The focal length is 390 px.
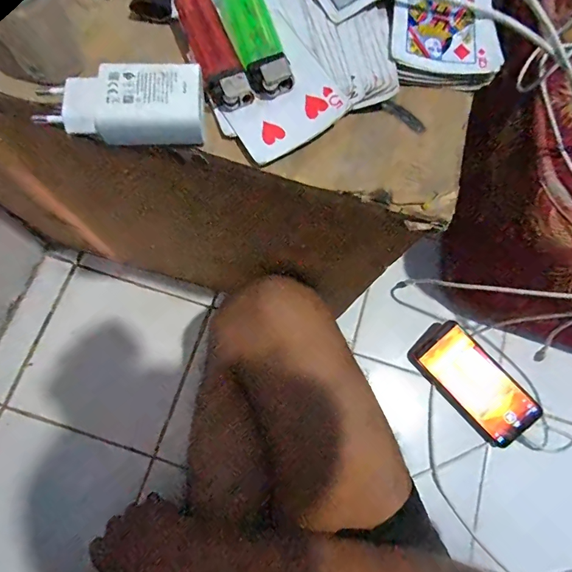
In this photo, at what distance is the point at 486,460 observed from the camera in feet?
1.650

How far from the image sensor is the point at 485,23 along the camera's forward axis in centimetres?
23.8

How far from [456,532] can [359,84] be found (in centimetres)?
51.6

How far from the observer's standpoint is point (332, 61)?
225 mm

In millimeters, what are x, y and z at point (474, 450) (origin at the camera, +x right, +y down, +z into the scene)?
(247, 215, 506)

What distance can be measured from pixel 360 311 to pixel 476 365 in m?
0.166

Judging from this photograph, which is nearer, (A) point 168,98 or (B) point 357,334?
(A) point 168,98

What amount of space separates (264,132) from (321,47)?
0.064m

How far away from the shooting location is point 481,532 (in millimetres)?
476

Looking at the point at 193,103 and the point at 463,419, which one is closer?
the point at 193,103

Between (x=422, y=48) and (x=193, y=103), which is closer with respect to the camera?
(x=193, y=103)

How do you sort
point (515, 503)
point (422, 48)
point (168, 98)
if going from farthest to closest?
point (515, 503)
point (422, 48)
point (168, 98)

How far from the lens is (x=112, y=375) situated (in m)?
0.520

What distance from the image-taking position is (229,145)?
0.220 metres

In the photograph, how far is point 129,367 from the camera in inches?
20.73

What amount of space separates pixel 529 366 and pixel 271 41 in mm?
531

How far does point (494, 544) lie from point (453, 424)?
14.1cm

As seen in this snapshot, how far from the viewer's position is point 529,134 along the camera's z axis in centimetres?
38.5

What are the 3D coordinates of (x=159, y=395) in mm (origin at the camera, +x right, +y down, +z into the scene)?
(-171, 147, 521)

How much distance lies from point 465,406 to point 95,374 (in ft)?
1.612

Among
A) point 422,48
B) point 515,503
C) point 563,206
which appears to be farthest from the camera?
point 515,503

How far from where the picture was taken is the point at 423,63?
22.8cm

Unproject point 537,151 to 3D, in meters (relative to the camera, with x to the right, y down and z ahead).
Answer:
(0.246, -0.132, 0.379)
